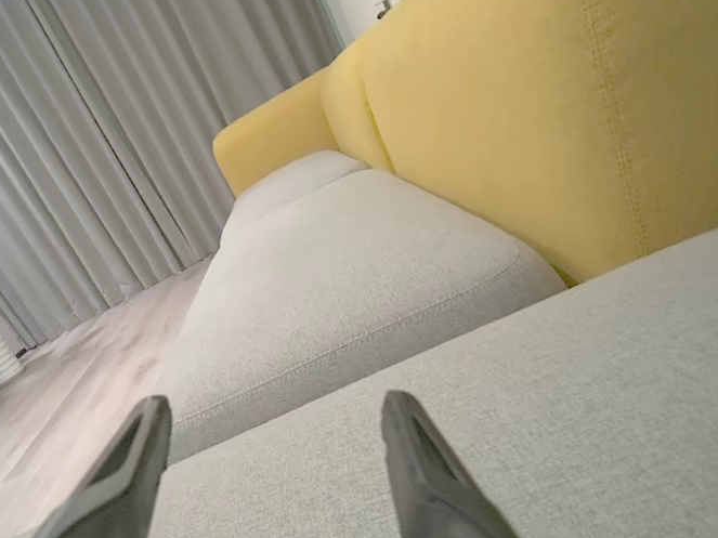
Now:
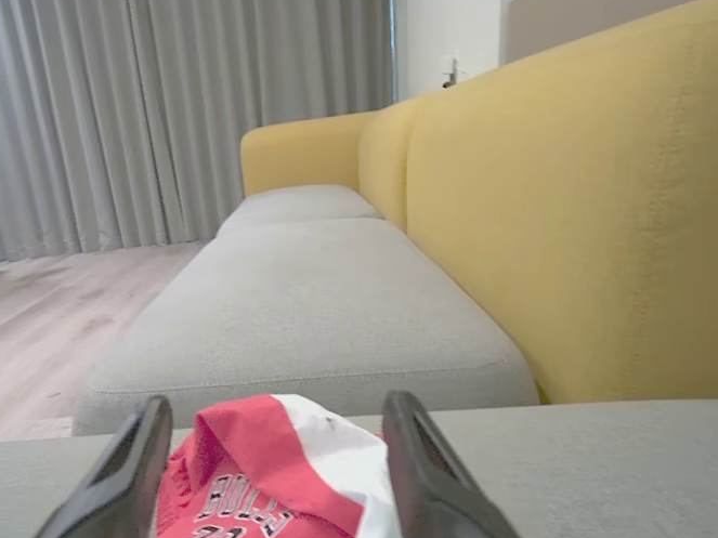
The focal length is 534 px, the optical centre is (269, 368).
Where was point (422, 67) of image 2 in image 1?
[355, 5]
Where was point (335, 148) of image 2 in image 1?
[301, 118]
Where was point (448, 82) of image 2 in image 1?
[383, 11]
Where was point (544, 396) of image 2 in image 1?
[566, 278]
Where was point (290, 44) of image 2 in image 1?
[223, 37]
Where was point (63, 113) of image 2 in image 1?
[45, 188]
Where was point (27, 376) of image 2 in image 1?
[100, 437]
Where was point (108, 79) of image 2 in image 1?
[73, 141]
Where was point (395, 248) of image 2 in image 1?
[384, 193]
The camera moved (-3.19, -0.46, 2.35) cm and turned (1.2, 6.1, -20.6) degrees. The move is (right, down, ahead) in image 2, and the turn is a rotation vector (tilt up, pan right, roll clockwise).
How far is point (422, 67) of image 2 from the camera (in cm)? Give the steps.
Same point in image 1: (355, 5)
Lens distortion: small
With the camera's turn undone = (355, 5) rotated by (-1.2, -6.1, 20.6) degrees = (413, 70)
Shift in x = 413 - 422 = -9 px, too small to triangulate
Depth by eye ~ 244.7 cm
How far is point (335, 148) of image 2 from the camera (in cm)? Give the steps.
Same point in image 1: (301, 118)
Lens distortion: small
With the camera's turn undone = (301, 118) rotated by (-1.2, -6.1, 20.6) degrees = (328, 150)
Shift in x = 328 - 335 = -7 px, too small to triangulate
Depth by eye ~ 265.0 cm
